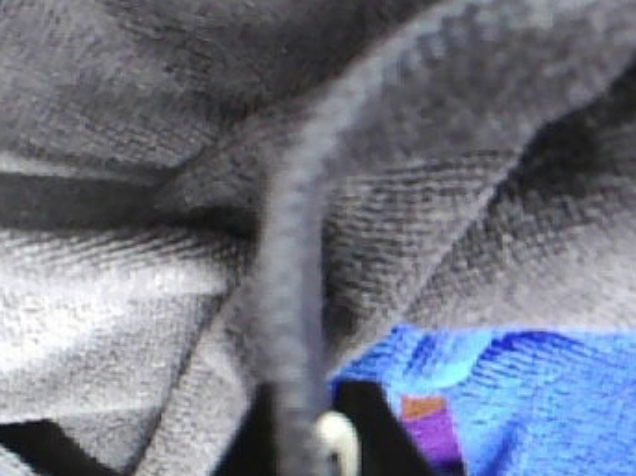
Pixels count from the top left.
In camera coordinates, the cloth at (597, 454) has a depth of 15.9 centimetres.
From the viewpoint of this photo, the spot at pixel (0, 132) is 14.3 centimetres away.
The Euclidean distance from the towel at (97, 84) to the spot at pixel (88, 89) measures 0.2 centimetres.
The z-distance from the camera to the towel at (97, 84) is 13.9 centimetres.
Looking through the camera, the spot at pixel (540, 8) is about 9.5 centimetres away.
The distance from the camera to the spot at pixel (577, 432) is 15.9 centimetres.
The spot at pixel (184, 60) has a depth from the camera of 13.6 centimetres.
